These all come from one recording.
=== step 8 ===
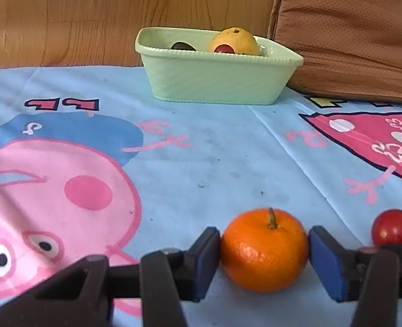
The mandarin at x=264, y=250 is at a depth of 0.134m.
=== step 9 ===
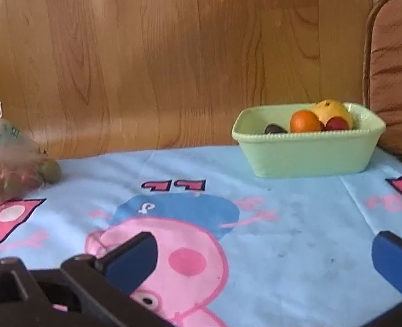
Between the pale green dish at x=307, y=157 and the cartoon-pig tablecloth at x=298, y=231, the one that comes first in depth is the cartoon-pig tablecloth.
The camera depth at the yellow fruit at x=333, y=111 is 0.414m.
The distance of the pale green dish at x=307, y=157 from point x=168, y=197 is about 0.153m.
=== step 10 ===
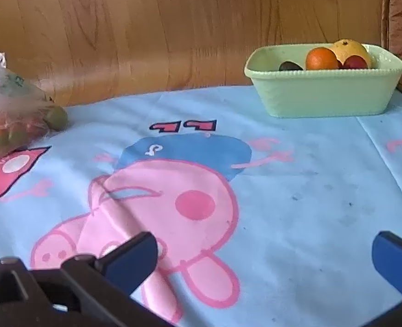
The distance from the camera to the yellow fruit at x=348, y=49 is 0.374m.
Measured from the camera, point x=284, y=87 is 0.322m away.
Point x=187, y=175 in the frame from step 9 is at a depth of 0.413m.
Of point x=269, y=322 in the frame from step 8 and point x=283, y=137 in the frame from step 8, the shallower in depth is point x=269, y=322 in the frame from step 8.
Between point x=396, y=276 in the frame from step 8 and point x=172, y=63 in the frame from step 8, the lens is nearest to point x=396, y=276 in the frame from step 8.
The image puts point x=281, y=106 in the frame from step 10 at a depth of 0.341m.
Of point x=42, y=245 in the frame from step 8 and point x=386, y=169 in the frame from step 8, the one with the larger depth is point x=386, y=169 in the frame from step 8.
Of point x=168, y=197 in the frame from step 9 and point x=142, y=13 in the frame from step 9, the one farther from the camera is point x=142, y=13 in the frame from step 9.
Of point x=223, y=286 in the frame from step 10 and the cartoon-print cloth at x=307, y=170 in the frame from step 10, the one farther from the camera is the cartoon-print cloth at x=307, y=170 in the frame from step 10.
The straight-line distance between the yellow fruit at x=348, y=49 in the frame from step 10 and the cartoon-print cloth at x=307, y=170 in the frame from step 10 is 0.209m.
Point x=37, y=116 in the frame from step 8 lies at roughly 0.280m from the camera.
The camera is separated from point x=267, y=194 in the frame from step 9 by 0.338m.
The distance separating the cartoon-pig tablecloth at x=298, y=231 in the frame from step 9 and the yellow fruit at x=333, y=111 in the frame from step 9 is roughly 0.209m.
